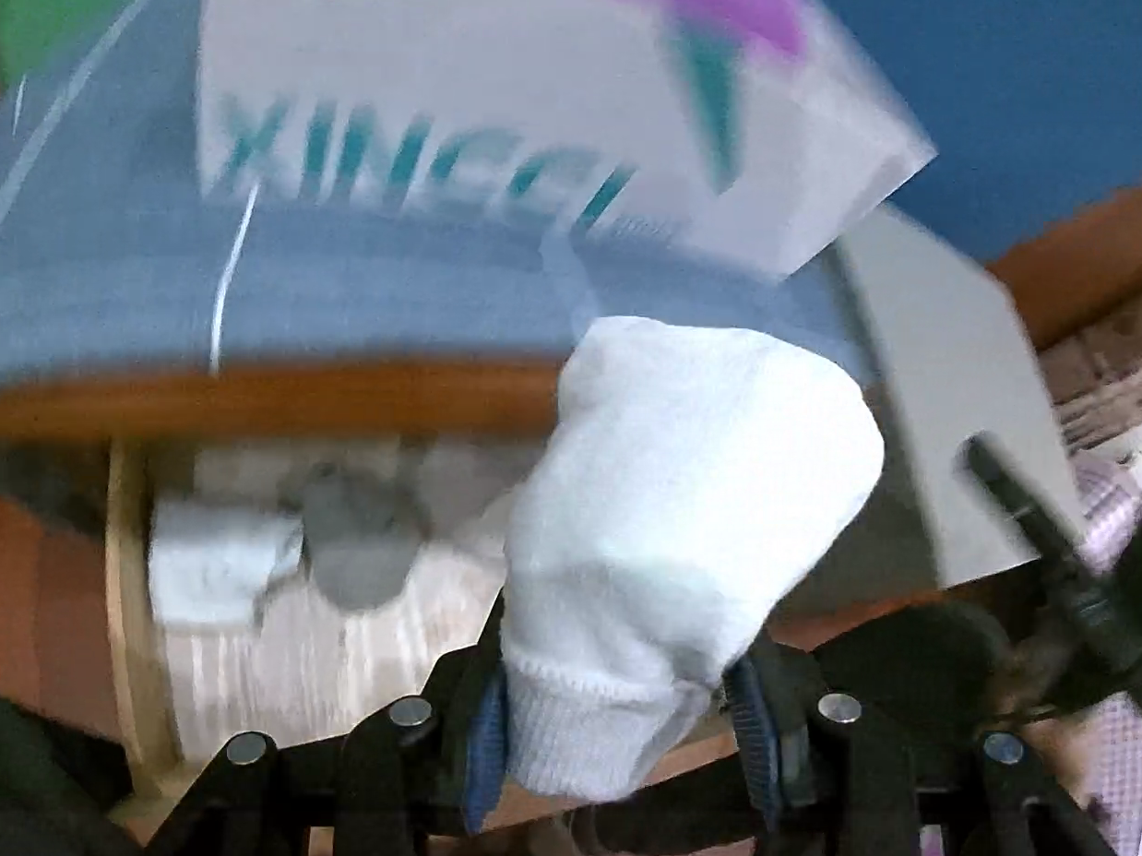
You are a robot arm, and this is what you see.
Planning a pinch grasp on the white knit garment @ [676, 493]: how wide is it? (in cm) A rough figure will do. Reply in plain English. The white knit garment @ [676, 493] is roughly 5 cm across.
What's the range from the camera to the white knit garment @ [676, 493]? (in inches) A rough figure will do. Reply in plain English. The depth of the white knit garment @ [676, 493] is 3 in.
